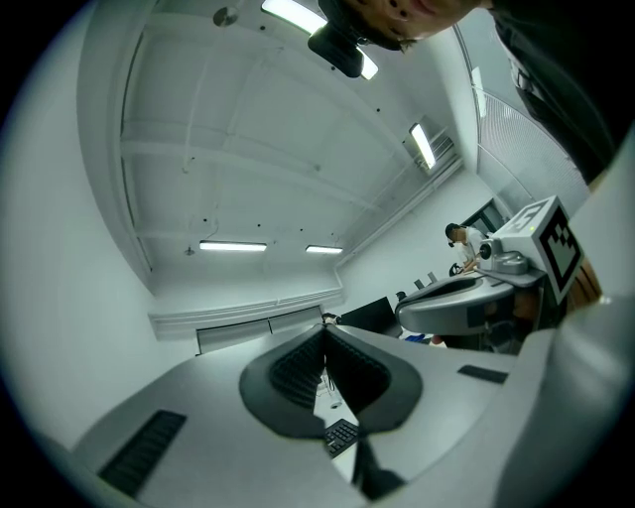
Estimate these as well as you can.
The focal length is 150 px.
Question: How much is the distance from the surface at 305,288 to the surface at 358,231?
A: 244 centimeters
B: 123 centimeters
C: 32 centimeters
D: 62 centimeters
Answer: A: 244 centimeters

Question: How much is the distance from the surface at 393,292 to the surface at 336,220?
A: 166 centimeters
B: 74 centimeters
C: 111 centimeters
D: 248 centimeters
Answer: D: 248 centimeters

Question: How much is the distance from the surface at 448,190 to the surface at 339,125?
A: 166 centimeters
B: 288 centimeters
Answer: B: 288 centimeters

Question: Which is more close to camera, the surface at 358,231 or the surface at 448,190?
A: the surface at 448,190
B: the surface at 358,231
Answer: A: the surface at 448,190

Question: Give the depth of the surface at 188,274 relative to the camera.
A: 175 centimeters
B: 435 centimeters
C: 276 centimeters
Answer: C: 276 centimeters

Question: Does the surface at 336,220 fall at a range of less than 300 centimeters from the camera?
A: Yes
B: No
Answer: B: No

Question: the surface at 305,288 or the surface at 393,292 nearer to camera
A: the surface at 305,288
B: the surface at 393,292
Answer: B: the surface at 393,292

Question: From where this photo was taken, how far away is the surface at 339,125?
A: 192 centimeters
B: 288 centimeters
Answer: A: 192 centimeters

